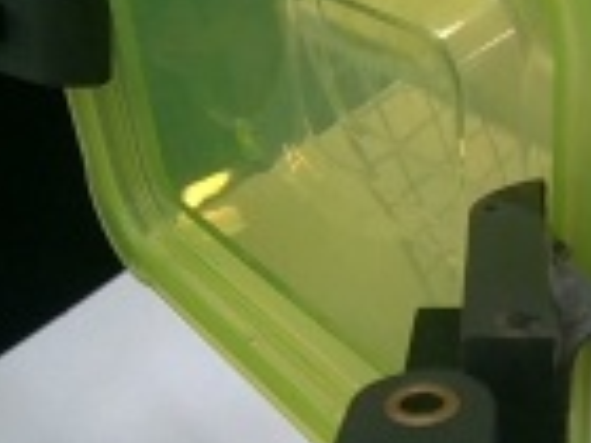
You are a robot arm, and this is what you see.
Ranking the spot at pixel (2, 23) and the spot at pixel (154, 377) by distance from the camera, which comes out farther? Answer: spot at pixel (154, 377)
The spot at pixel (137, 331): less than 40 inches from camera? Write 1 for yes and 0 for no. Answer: 1
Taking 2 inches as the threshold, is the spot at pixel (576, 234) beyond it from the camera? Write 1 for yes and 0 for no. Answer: 1
